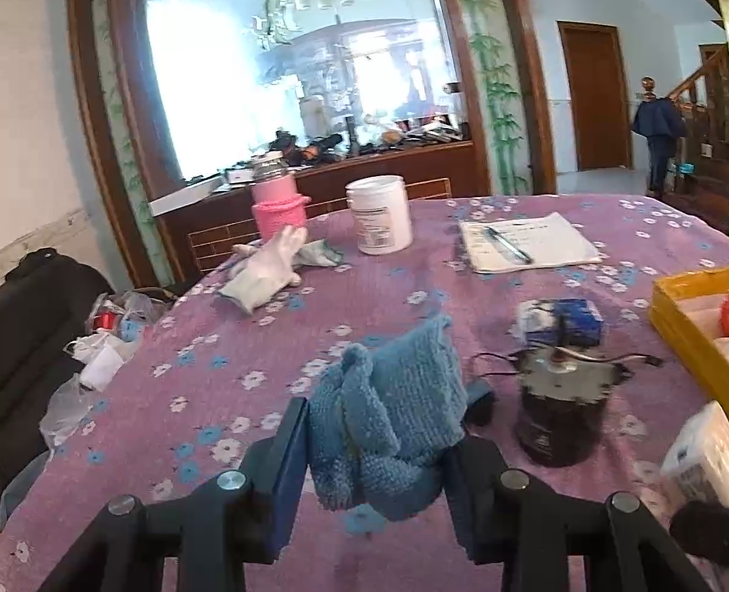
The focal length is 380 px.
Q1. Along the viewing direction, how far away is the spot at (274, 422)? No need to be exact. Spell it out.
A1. twenty-eight centimetres

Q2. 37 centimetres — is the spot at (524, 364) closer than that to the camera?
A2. yes

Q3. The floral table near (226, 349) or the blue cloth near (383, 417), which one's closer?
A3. the blue cloth

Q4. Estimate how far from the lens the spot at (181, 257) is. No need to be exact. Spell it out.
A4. one hundred forty centimetres

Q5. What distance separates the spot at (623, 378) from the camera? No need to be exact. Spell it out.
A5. seventeen centimetres

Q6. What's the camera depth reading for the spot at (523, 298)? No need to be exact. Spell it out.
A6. thirty-seven centimetres

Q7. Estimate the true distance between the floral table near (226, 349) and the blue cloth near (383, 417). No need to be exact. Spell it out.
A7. thirty-five centimetres

